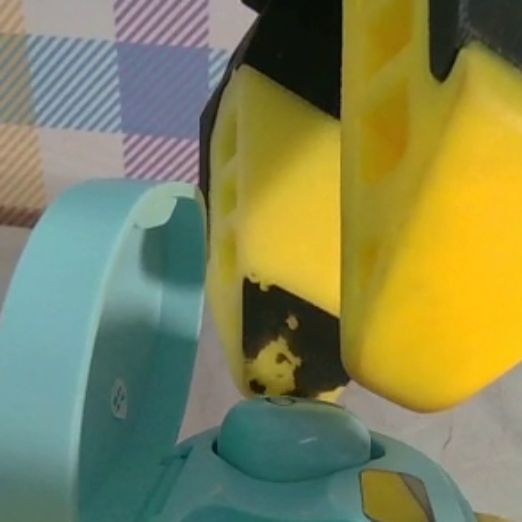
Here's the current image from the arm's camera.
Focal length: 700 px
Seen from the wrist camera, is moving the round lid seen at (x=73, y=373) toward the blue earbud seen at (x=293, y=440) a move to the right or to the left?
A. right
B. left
A

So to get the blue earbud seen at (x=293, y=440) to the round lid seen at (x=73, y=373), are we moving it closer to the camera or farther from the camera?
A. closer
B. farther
A

